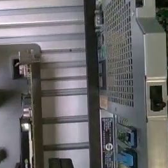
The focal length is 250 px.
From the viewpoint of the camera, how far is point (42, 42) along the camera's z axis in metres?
0.359

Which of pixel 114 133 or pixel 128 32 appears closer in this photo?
pixel 128 32

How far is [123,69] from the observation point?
252mm

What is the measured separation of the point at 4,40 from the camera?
350 mm

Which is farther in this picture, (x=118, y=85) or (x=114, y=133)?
(x=114, y=133)

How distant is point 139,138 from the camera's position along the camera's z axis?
0.708 feet

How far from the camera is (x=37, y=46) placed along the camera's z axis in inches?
13.91

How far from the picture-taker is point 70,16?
1.198ft

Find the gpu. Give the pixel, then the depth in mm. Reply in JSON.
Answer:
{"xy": [27, 126], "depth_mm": 275}

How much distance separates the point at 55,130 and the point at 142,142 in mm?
176

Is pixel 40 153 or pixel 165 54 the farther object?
pixel 40 153

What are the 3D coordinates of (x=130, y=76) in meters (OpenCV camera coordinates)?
(0.040, -0.007, 0.232)

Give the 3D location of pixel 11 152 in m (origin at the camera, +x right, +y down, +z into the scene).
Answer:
(-0.103, 0.097, 0.342)

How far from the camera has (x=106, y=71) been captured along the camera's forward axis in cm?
31.3

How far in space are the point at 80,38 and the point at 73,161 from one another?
179 millimetres

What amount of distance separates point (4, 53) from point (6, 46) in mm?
10

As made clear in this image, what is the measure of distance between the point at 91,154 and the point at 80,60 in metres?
0.133

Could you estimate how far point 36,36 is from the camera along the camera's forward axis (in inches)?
14.07

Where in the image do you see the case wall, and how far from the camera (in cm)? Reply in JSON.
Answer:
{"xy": [118, 61], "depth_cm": 27.0}
